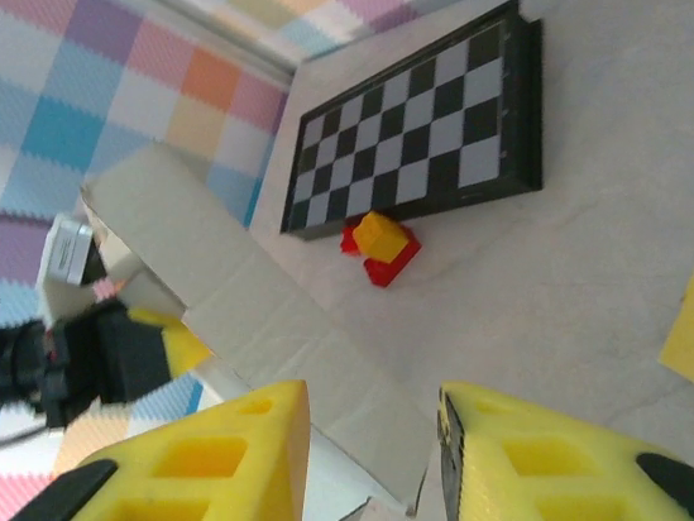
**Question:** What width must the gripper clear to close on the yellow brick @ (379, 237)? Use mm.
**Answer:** 49 mm

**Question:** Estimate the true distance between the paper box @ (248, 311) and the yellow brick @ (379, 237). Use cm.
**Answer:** 34.6 cm

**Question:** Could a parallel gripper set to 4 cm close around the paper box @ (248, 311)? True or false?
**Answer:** True

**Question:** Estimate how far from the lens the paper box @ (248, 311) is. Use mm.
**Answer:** 140 mm

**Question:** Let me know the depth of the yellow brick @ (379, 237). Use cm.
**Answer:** 48.3 cm

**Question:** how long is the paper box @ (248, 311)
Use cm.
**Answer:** 12.7 cm

